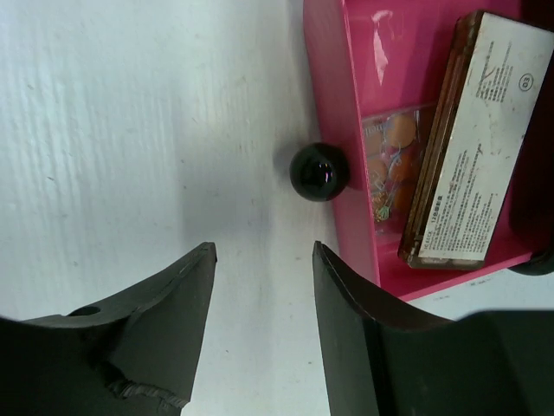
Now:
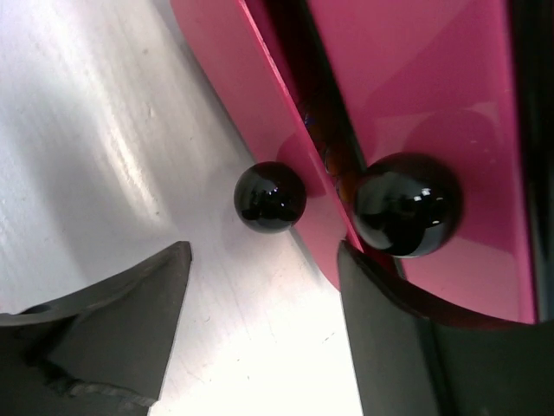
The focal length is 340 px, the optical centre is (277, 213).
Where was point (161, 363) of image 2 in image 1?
on the gripper
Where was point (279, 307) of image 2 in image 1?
hidden
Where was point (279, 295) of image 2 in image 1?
hidden
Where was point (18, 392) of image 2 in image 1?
on the gripper
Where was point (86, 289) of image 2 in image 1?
on the gripper
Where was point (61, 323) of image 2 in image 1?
on the gripper
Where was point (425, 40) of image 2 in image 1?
out of view
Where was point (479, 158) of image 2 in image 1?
out of view
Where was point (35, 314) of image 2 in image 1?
on the gripper
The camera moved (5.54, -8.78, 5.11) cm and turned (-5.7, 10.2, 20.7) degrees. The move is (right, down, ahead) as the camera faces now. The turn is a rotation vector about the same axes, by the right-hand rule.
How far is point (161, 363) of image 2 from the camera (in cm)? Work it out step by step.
In image 1: it moves with the camera, so can't triangulate
Depth ≈ 11.8 cm
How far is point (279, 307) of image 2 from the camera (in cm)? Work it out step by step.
In image 1: hidden, so can't triangulate
Depth ≈ 20.2 cm
